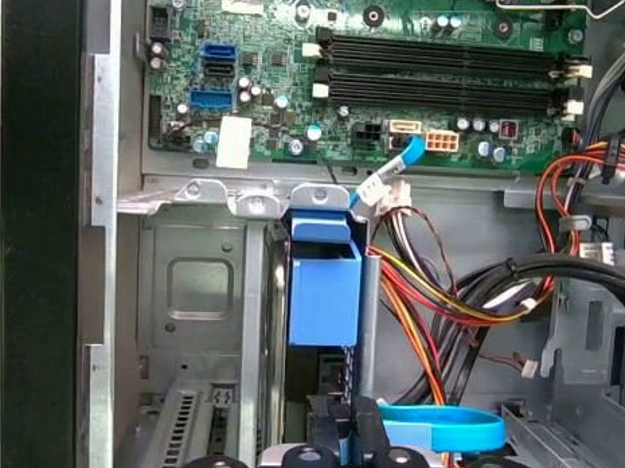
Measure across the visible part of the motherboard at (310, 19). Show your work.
Physical span ≈ 24.4 cm
Edges: (150, 15), (584, 28)
Span in the image = √((584 − 150)² + (28 − 15)²) = 434 px
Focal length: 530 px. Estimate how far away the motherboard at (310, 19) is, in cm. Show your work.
Distance = focal length × physical span / span in the image = 530 × 24.4 / 434 = 29.8 cm
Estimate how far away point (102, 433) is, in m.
0.145
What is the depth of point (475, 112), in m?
0.300
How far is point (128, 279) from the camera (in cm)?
27.8
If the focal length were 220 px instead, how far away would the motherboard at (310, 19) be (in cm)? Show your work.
Distance = focal length × physical span / span in the image = 220 × 24.4 / 434 = 12.4 cm
